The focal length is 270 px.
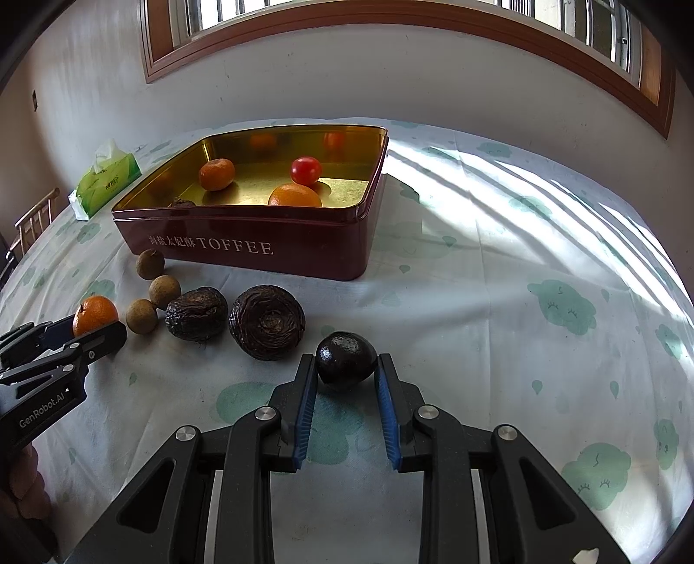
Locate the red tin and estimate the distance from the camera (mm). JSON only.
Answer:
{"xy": [260, 243], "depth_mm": 156}

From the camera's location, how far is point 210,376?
12.6 centimetres

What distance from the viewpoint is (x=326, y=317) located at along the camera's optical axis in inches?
5.89

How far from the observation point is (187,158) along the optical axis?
0.254 metres

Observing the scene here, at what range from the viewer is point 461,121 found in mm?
453

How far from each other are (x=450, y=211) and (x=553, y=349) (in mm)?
146

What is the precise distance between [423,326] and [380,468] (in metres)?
0.079

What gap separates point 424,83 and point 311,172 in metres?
0.428

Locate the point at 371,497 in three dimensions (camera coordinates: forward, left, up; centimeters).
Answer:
(8.9, -1.1, -8.6)

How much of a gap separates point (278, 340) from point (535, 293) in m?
0.171

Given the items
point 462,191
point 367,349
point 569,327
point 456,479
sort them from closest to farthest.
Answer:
point 456,479 < point 367,349 < point 569,327 < point 462,191

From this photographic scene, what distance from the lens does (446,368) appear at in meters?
0.126

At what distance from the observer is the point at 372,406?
0.381 ft

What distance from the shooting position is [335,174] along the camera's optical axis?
26.5 centimetres

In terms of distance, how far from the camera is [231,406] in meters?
0.116

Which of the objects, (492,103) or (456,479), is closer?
(456,479)

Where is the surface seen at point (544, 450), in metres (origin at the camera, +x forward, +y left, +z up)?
(0.090, -0.101, -0.080)
